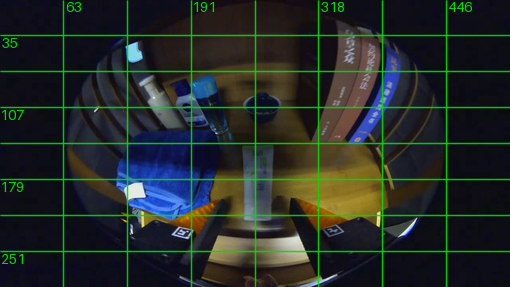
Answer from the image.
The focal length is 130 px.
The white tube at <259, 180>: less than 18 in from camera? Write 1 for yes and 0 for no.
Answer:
1
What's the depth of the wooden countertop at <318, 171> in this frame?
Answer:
Approximately 8.1 in
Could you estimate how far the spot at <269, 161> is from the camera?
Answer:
Approximately 8.8 in
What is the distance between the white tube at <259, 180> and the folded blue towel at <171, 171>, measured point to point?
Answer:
Approximately 5.3 in
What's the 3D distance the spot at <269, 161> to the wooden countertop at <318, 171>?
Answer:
Approximately 3.5 in
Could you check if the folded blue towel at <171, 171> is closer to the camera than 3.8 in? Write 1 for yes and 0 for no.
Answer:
0
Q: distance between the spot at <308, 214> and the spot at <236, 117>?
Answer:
Approximately 10.7 in
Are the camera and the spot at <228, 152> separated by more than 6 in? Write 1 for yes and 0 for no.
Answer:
1
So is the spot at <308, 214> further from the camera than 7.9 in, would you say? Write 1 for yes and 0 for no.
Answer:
0
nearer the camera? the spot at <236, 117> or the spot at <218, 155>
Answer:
The spot at <218, 155>
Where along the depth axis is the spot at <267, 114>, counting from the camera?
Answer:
Approximately 9.3 in
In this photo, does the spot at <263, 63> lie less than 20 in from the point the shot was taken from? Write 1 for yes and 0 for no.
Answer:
1
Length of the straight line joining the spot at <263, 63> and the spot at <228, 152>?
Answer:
Approximately 9.6 in
